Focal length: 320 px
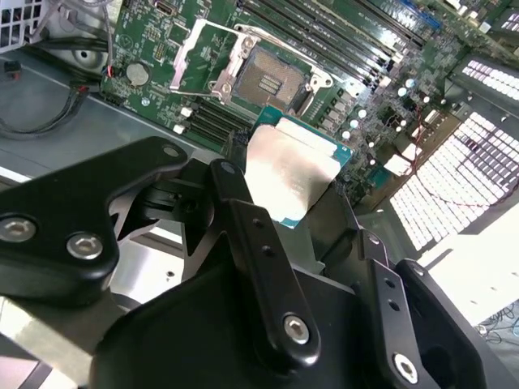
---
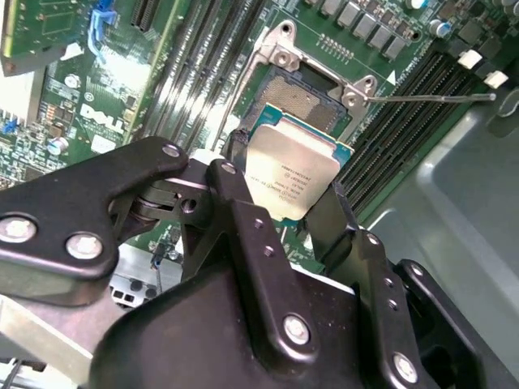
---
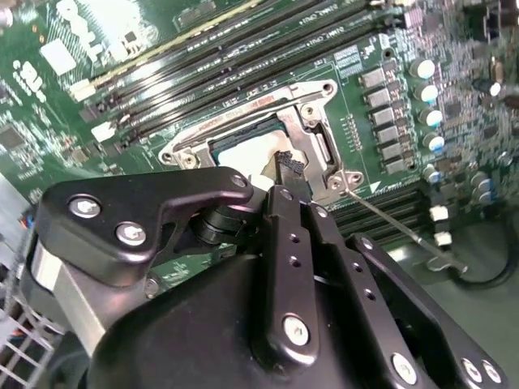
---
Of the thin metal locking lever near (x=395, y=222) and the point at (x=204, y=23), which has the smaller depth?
point at (x=204, y=23)
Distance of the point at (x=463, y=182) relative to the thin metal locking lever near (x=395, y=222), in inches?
1.8
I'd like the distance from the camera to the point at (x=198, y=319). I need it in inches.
2.6
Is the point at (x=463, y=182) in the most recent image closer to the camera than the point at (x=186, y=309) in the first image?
no
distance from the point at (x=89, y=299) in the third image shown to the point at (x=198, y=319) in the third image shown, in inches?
0.9
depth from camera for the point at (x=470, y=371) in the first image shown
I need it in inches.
3.3
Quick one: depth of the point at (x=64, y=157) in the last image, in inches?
7.1
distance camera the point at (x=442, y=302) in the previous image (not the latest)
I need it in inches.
4.1
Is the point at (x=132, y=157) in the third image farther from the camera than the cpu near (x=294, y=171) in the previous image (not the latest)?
yes
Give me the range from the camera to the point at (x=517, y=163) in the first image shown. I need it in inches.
8.9
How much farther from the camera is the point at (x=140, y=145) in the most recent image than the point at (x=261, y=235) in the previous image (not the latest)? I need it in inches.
3.7
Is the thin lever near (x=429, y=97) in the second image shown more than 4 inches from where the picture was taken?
yes
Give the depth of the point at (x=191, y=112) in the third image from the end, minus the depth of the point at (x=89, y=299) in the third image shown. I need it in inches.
9.5
